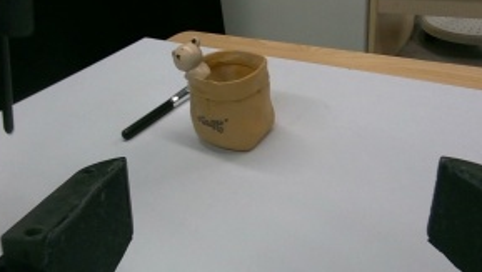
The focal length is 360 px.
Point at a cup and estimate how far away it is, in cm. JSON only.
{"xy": [232, 102], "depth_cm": 32.3}
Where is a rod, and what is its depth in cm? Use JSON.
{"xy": [7, 95], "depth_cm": 22.2}
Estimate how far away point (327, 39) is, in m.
1.573
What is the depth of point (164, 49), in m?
0.625
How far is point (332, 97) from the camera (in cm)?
41.2
